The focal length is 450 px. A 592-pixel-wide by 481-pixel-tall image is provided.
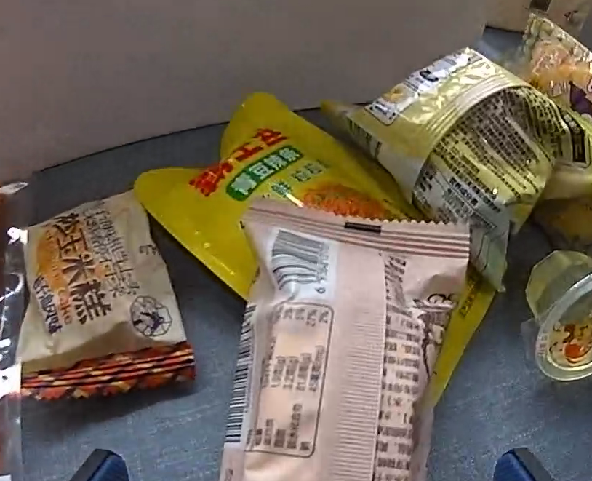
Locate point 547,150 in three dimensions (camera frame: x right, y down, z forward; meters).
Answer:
(0.088, -0.036, 0.140)

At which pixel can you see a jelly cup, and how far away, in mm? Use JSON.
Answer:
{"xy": [585, 315], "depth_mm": 118}

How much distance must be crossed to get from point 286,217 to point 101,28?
0.361 feet

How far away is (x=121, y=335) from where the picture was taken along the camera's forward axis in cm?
12.2

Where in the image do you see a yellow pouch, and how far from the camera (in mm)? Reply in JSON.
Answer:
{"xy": [265, 177], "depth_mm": 152}

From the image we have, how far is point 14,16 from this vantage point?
0.434 ft

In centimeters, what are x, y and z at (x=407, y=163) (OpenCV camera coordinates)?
(3.7, -2.7, 14.8)

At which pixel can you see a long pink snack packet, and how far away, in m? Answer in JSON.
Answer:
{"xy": [323, 474], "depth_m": 0.083}

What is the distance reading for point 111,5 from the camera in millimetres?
148

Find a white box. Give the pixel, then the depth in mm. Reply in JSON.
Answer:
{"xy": [177, 15], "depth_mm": 162}

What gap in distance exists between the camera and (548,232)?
17.1 centimetres

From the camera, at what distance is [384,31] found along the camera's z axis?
19.8cm

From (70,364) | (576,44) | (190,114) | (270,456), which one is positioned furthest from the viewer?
(190,114)

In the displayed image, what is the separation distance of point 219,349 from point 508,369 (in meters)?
0.096

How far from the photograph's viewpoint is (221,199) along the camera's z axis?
147 millimetres

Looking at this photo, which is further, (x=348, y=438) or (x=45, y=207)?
(x=45, y=207)

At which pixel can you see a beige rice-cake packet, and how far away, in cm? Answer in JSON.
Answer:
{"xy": [98, 285], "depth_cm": 12.8}

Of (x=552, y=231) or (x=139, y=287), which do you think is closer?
(x=139, y=287)

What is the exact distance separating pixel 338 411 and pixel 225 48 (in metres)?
0.157

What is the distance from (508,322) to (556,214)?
5.5cm

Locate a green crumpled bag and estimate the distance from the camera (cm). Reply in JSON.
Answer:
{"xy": [476, 155], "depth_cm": 13.5}

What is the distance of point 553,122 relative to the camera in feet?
0.449

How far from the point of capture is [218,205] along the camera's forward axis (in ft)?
0.480
